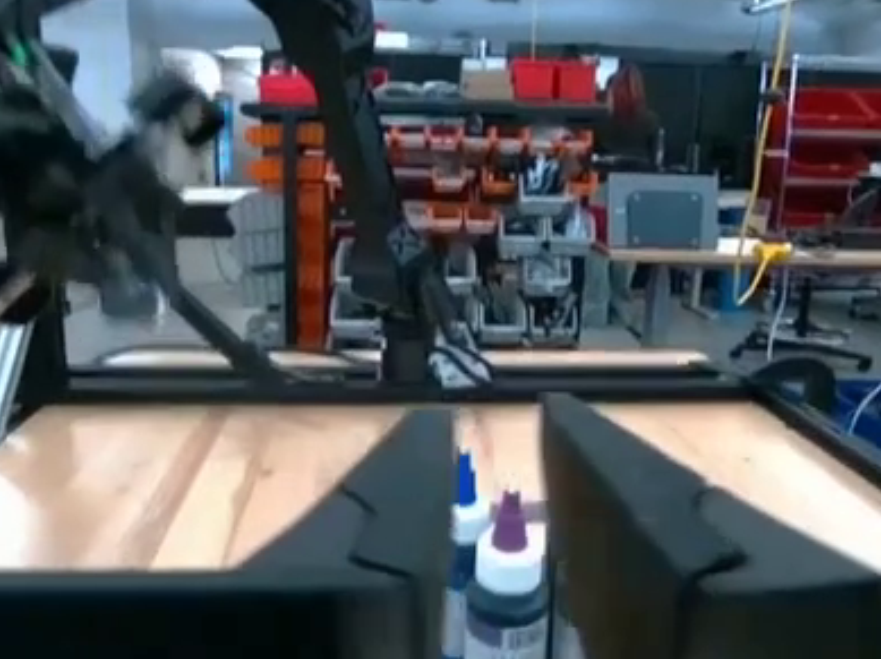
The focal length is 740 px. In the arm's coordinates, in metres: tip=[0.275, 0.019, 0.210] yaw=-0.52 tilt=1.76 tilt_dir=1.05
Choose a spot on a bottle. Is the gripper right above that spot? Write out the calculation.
Bottle: at (506, 619)
Going straight down, the gripper lands: below the image
Offset right in the image ≈ 0.021 m
Offset up in the image ≈ 0.165 m
Image right, in the arm's axes = (cos(yaw), sin(yaw)) = (cos(-0.52), sin(-0.52)) = (0.868, -0.497)
Image up, in the arm's axes = (-sin(yaw), cos(yaw)) = (0.497, 0.868)
Move = offset right × image right + offset up × image up = 0.021 × (0.868, -0.497) + 0.165 × (0.497, 0.868) = (0.100, 0.133) m
Target = tip + move = (0.275, 0.019) + (0.100, 0.133) = (0.375, 0.152) m
Distance to move = √(0.100² + 0.133²) = 0.166 m
Lined up (within 0.02 m)? 0.166 ≥ 0.02, so no
